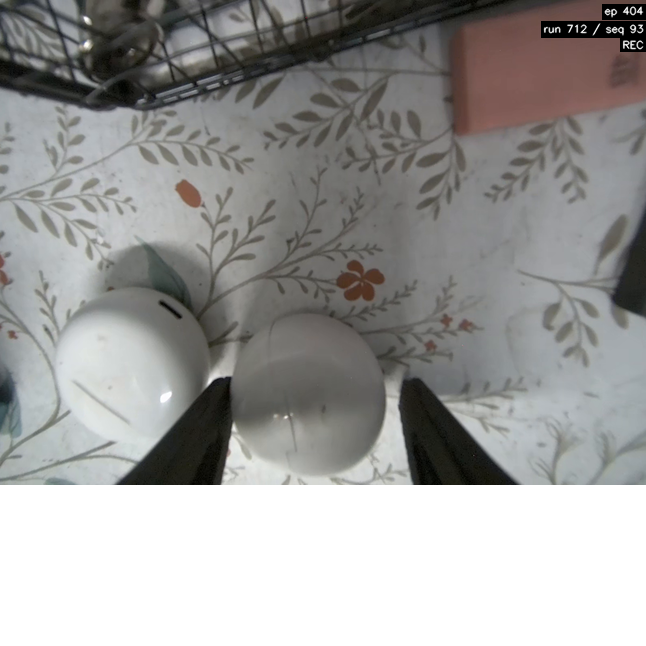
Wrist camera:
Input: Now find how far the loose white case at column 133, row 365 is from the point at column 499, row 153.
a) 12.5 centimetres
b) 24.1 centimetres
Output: a
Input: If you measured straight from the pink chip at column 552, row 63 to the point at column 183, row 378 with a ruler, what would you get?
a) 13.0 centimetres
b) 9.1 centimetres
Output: a
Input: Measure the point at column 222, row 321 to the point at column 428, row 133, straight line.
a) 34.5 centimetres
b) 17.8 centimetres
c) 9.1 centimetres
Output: c
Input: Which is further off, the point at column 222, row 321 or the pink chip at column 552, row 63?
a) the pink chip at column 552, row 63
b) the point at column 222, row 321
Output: b
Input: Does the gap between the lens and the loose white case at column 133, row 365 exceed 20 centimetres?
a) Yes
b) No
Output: b
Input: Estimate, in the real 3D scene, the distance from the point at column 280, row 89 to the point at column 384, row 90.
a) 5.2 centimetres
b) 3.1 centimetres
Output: b
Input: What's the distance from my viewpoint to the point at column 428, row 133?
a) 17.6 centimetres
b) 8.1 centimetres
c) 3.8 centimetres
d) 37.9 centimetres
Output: b
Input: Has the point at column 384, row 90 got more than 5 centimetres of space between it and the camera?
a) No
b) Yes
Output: b
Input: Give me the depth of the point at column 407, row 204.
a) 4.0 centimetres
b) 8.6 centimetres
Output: b
